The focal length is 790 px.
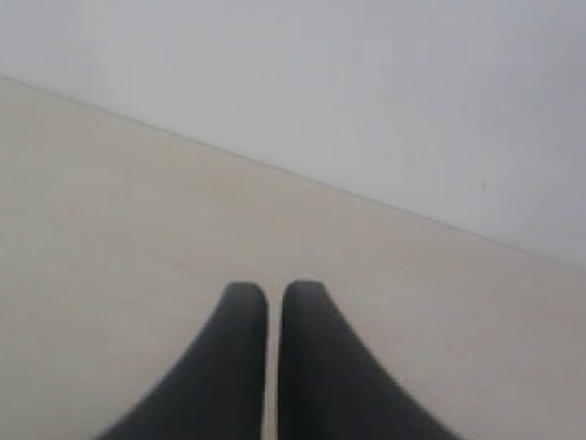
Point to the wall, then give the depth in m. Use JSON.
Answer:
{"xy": [337, 0], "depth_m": 0.629}

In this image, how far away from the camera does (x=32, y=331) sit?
0.435 m

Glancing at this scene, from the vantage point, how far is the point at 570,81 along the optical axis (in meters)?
0.640

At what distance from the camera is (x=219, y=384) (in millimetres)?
85

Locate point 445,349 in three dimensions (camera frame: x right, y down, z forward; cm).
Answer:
(10.3, 8.6, 54.4)

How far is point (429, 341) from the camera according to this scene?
545mm

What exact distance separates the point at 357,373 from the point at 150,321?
1.302 feet

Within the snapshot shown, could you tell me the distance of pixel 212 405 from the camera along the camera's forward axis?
80 millimetres

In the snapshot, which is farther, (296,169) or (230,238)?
(296,169)

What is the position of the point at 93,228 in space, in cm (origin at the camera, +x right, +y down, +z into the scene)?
(-13.5, 0.6, 53.9)

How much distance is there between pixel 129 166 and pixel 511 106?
1.044 ft

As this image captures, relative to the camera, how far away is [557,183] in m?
0.685

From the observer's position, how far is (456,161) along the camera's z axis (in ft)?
2.249

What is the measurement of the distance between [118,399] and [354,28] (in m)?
0.363

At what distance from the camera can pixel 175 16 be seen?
65.1 centimetres

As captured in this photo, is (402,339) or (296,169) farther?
(296,169)

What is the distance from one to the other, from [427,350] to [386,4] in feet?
0.904

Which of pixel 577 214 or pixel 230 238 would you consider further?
pixel 577 214
